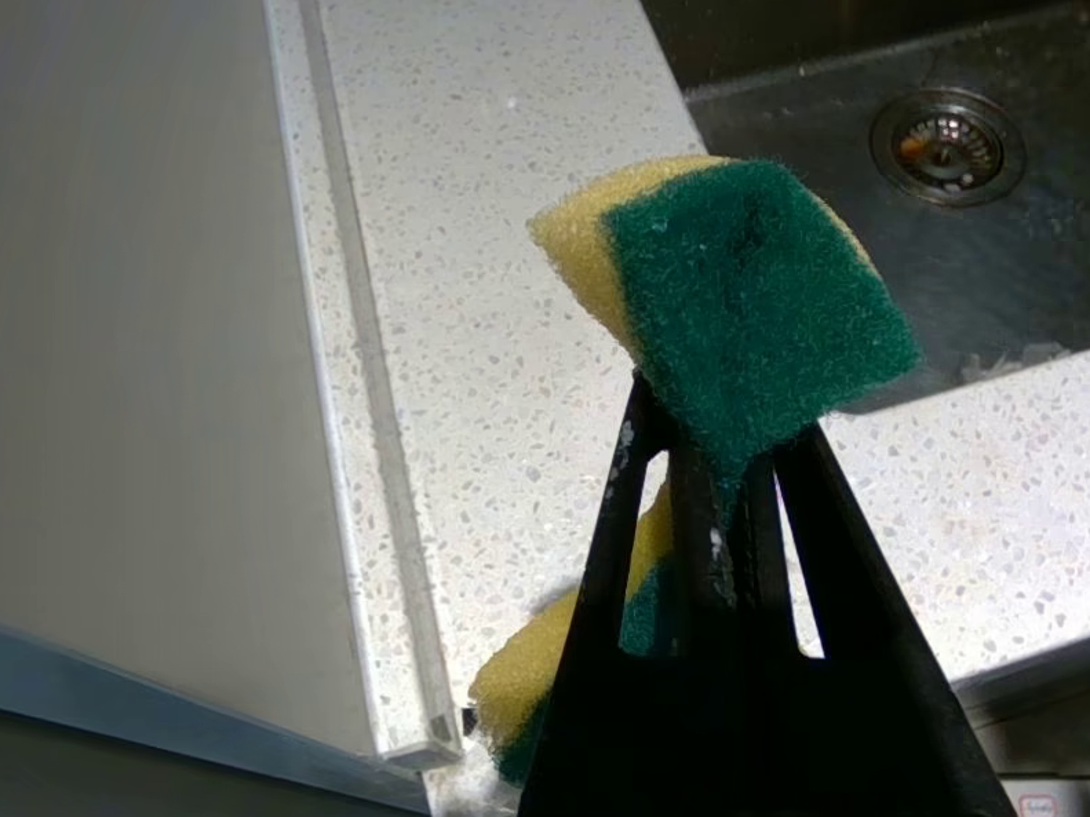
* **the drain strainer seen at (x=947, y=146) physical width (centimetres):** 11.3
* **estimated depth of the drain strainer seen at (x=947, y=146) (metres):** 0.669
